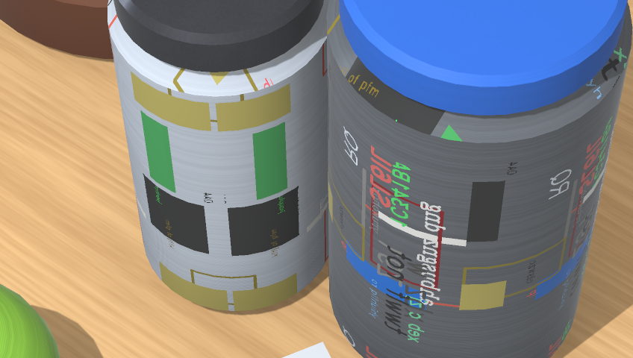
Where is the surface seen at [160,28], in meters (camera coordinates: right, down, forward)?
(-0.040, -0.038, 0.459)

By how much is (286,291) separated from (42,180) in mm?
95

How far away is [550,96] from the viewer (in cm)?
43.3

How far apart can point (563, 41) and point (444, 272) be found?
85 mm

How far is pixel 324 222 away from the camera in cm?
54.9

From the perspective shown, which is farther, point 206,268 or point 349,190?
point 206,268

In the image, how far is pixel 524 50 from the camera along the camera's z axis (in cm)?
42.8

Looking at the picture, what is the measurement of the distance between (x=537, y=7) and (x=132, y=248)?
19.3 cm

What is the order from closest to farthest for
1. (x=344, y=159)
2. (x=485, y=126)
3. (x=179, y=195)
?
(x=485, y=126) < (x=344, y=159) < (x=179, y=195)

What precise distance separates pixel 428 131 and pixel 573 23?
43 millimetres

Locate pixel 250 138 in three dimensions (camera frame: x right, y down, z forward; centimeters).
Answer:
(-1.8, -1.1, 48.7)

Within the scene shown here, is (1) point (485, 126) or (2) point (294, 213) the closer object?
(1) point (485, 126)

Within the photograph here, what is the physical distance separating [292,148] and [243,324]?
8.4 cm

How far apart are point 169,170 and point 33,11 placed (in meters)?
0.130

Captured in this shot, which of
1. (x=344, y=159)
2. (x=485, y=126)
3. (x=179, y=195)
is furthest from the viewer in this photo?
(x=179, y=195)

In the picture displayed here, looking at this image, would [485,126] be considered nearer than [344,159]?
Yes

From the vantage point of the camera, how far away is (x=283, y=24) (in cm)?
46.0

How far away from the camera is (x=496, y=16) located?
434mm

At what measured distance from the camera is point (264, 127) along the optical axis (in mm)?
485

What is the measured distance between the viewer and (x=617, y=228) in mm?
582

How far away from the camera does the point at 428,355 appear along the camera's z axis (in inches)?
20.65

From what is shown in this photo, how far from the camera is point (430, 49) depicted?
0.429 m

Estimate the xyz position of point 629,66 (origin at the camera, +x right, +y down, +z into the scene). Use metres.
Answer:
(0.107, -0.039, 0.620)
